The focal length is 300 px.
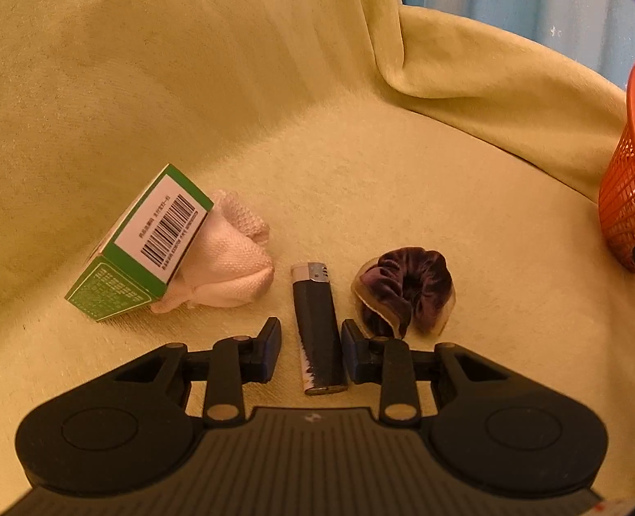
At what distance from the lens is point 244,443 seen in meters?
0.05

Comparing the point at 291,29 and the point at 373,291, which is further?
the point at 291,29

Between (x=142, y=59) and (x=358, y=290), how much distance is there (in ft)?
0.70

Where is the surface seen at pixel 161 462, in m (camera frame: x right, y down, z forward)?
(-0.029, 0.038, 0.042)

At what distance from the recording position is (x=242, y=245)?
0.14 m

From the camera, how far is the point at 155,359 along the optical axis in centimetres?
8.2

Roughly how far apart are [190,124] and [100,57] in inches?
4.10

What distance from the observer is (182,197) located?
0.391ft

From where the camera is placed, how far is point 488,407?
57mm

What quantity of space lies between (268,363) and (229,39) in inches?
9.98

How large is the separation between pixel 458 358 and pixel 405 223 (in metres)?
0.16

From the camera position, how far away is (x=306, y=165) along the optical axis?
27.4 cm

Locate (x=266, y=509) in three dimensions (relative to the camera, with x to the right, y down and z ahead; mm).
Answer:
(-8, 40, 36)

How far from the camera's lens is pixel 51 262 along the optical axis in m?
0.17

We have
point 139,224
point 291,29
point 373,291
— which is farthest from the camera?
point 291,29

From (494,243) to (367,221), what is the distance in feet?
0.35

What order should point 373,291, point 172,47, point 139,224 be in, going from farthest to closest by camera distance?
1. point 172,47
2. point 373,291
3. point 139,224

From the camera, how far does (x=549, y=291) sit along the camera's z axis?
189 millimetres

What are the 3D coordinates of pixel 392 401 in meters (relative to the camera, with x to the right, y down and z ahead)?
(0.018, 0.034, 0.066)

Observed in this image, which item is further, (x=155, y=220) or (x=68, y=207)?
(x=68, y=207)

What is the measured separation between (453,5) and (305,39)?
339mm

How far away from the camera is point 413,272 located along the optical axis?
0.16m

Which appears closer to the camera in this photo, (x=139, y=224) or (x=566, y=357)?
(x=139, y=224)
